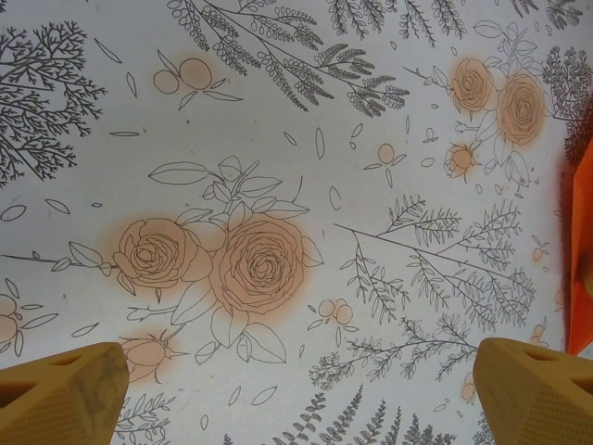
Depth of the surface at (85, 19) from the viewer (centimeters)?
About 11.6 cm
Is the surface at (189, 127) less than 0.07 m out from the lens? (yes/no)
No
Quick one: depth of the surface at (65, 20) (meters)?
About 0.114 m
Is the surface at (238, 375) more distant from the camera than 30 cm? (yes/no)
No
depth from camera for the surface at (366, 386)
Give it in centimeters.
About 18.1 cm
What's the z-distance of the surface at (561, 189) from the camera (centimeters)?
About 22.8 cm
